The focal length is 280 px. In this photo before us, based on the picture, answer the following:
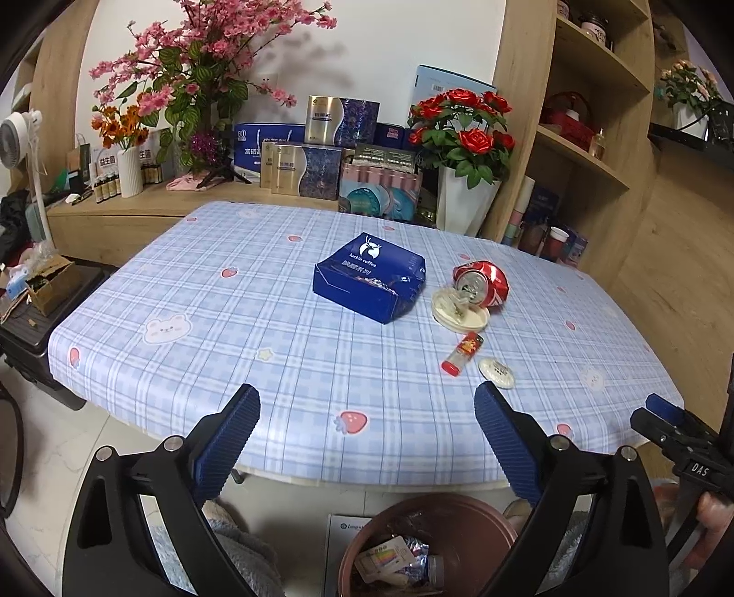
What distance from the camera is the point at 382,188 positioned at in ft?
2.130

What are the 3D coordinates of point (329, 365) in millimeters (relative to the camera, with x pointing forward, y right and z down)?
(293, -38, 63)

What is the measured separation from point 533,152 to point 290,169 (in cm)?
87.5

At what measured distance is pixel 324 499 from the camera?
1.837ft

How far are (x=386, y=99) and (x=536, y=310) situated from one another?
82.9 cm

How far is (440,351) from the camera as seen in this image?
33.6cm

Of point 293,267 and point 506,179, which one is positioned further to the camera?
point 506,179

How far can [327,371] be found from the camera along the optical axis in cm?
28.5

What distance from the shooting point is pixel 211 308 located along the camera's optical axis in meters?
0.327

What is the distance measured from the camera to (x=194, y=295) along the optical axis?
0.338m

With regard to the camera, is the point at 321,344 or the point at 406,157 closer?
the point at 321,344

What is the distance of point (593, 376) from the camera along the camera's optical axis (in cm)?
33.6

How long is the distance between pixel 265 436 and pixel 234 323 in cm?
15.0

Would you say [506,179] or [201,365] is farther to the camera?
[506,179]

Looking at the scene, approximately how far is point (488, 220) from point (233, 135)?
0.904 meters

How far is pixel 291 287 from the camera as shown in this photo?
38.9cm

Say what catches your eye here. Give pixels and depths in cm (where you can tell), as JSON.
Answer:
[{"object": "white round wrapper", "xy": [497, 373], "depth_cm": 29.9}, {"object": "shallow cream lid", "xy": [459, 312], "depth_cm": 38.7}, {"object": "small red tube", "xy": [462, 355], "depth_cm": 32.8}, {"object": "blue box", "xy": [369, 283]}, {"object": "crushed red can", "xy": [482, 283], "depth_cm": 38.1}, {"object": "table", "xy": [239, 331], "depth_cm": 30.5}]

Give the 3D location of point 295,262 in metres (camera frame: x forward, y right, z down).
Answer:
(0.446, -0.113, -0.069)
